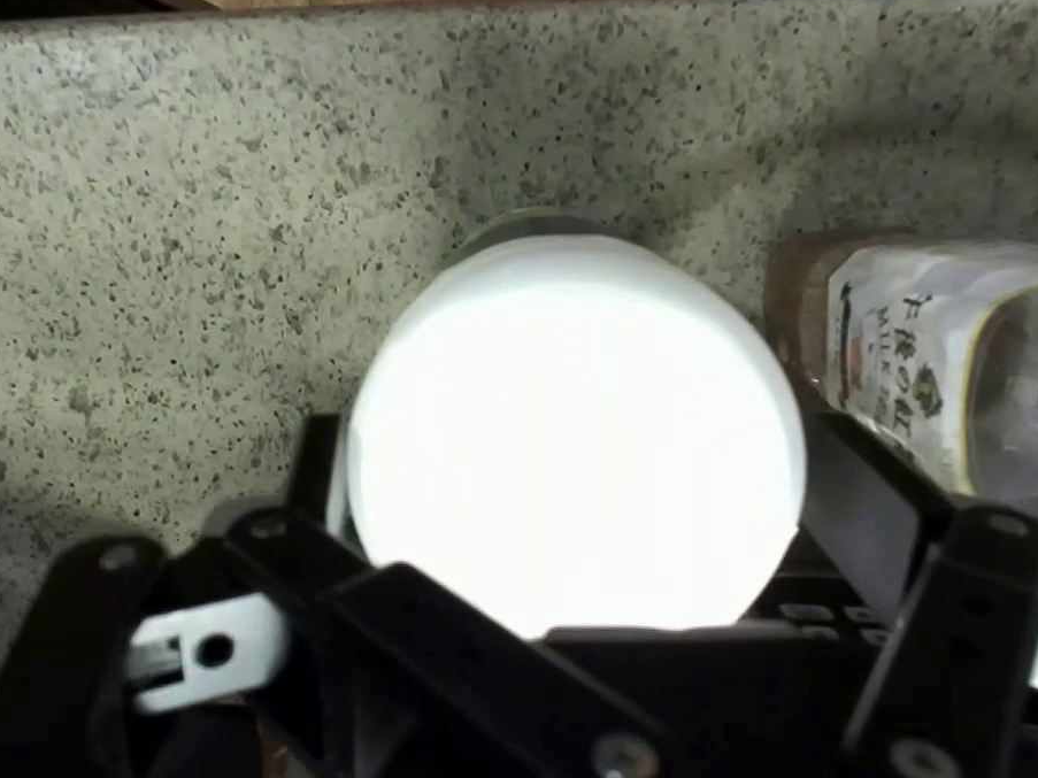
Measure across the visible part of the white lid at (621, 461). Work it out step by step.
Physical size ≈ 8.3 cm
Opposite edges: (384, 344), (788, 543)
Apparent size = sqrt((788 - 384)^2 + (543 - 344)^2) = 450 px
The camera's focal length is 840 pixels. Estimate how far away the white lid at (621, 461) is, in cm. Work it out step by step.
Distance = focal length * physical size / apparent size = 840 * 8.3 / 450 = 15.5 cm
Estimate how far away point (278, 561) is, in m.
0.108
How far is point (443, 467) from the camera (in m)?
0.160
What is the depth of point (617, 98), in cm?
33.8
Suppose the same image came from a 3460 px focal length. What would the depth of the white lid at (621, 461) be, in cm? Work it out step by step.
Distance = focal length * physical size / apparent size = 3460 * 8.3 / 450 = 63.8 cm
